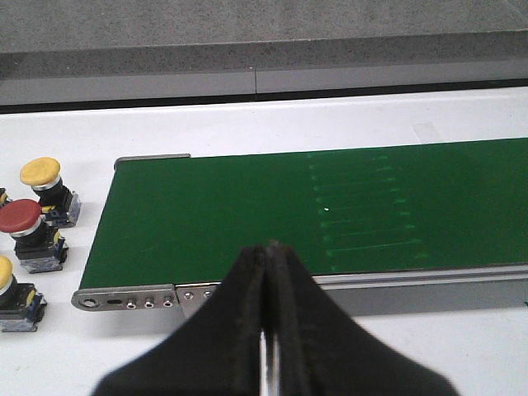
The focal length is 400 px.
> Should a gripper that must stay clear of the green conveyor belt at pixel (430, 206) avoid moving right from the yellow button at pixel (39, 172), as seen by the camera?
Yes.
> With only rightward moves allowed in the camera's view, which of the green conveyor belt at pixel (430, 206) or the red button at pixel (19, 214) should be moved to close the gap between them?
The red button.
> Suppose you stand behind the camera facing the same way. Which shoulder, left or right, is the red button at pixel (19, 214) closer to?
Left.
